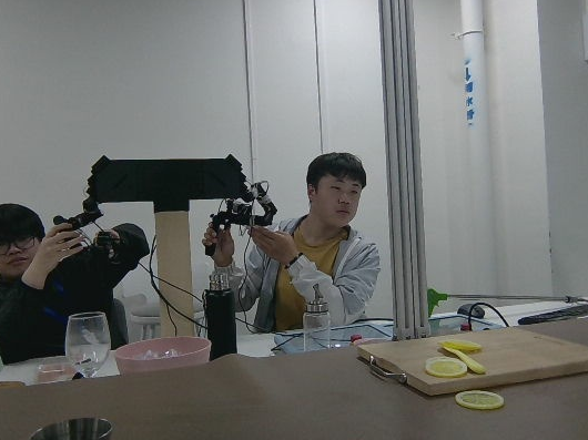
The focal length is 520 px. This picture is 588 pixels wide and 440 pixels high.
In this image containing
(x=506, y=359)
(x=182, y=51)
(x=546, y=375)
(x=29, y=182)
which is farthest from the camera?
(x=182, y=51)

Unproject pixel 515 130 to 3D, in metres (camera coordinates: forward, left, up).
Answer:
(2.785, -1.195, 0.485)

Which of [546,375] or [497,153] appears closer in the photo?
[546,375]

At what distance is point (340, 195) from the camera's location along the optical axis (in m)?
1.70

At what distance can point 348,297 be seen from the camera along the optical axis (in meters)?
1.61

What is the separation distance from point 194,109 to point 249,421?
7.824ft

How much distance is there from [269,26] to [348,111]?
0.67 metres

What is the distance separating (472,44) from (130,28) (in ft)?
6.16

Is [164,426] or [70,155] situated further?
[70,155]

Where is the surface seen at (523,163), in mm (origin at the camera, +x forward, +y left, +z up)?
(2748, -1220, 302)

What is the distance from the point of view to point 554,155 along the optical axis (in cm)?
263.5

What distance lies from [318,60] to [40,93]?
59.27 inches

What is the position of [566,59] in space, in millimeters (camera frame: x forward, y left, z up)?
(2674, -1414, 836)

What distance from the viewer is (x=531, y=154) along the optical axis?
106.05 inches

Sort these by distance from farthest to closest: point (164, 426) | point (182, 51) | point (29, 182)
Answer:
point (182, 51) > point (29, 182) > point (164, 426)

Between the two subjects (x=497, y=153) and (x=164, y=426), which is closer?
(x=164, y=426)

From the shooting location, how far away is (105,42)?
105.26 inches

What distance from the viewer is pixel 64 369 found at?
3.724 feet

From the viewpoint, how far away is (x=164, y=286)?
57.35 inches

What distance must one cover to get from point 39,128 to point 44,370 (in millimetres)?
1811

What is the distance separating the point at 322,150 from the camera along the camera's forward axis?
300.7cm

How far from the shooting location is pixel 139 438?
0.59 metres

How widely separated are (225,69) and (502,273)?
1.93m
